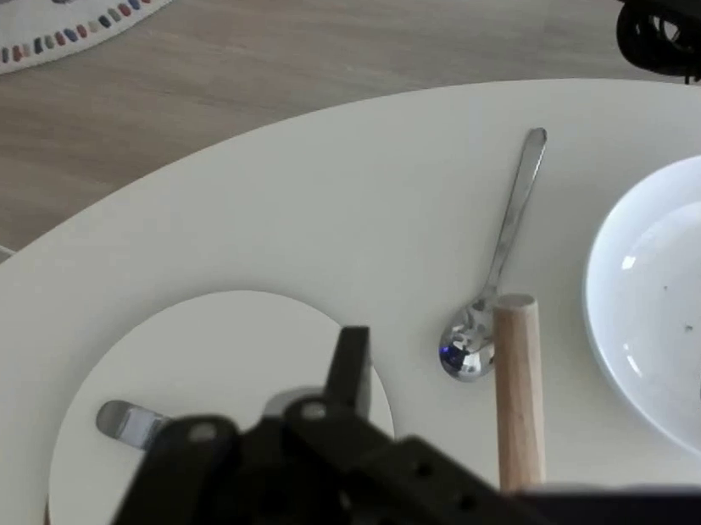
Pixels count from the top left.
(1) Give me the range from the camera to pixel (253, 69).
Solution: Approx. 136.1 centimetres
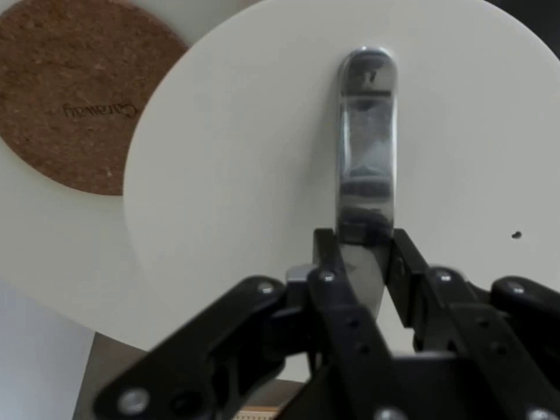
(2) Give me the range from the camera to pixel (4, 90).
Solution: Approx. 34.8 centimetres
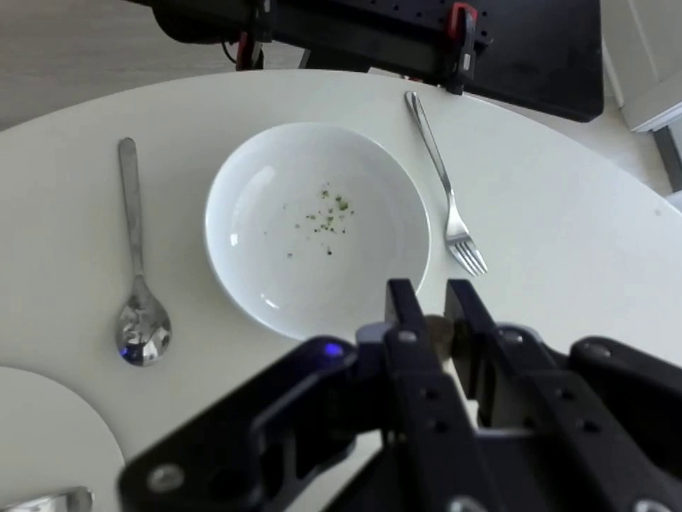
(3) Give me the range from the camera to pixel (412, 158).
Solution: Approx. 50.1 centimetres
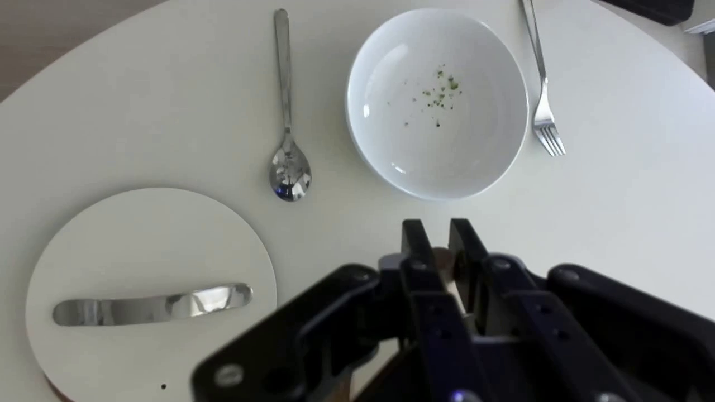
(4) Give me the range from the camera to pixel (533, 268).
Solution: Approx. 46.2 centimetres
